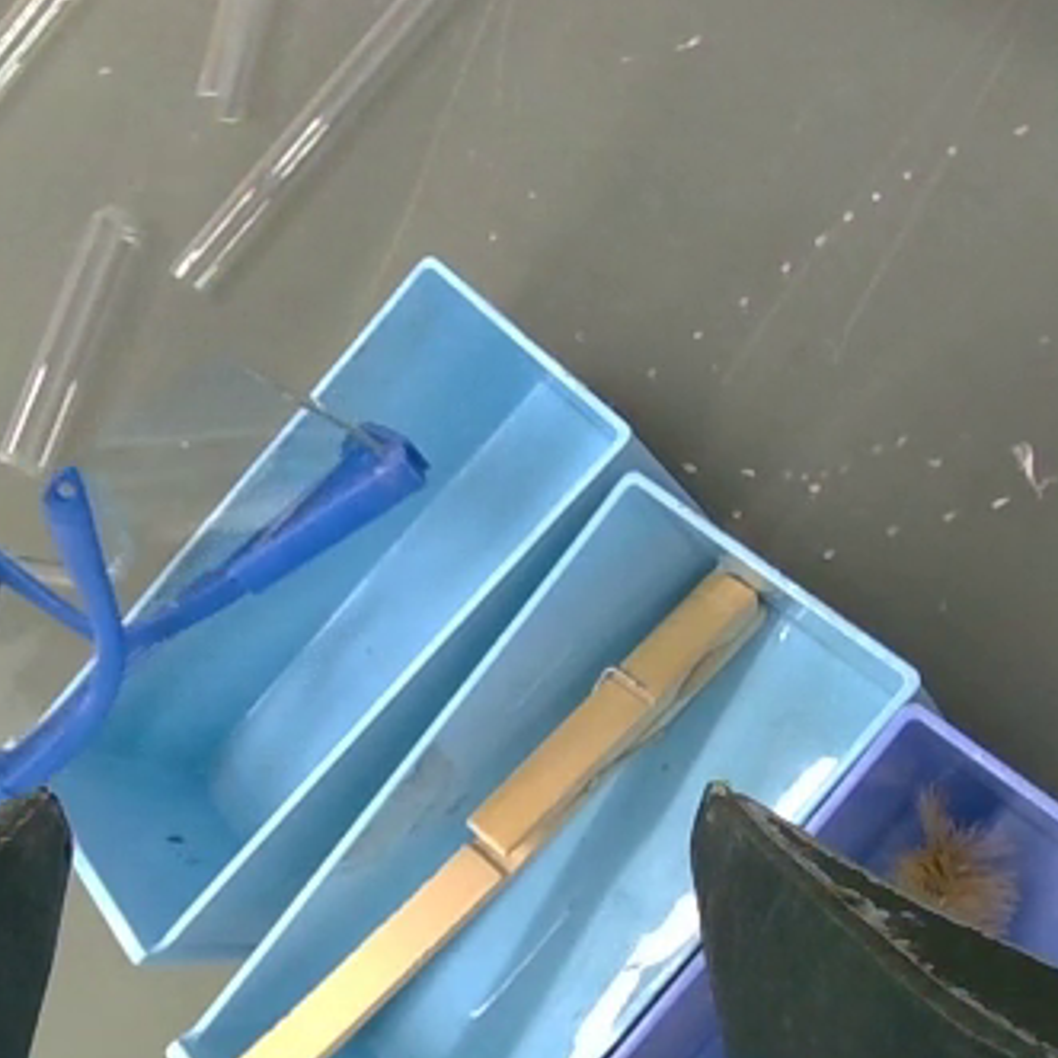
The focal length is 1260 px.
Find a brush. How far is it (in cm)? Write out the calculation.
Location: (954, 839)
Edge pixels: (919, 840), (1017, 893)
Size in the image = √((1017 − 919)² + (893 − 840)²) = 111 px
True size ≈ 2.3 cm
Depth = focal length × true size ÷ size in the image = 1260 × 2.3 ÷ 111 = 26.1 cm
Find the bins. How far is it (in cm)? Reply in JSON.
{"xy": [375, 819], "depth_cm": 27.7}
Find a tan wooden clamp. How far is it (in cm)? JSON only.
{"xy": [490, 819], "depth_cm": 28.1}
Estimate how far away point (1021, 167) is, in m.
0.307
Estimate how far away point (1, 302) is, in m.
0.482
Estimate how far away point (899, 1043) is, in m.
0.089
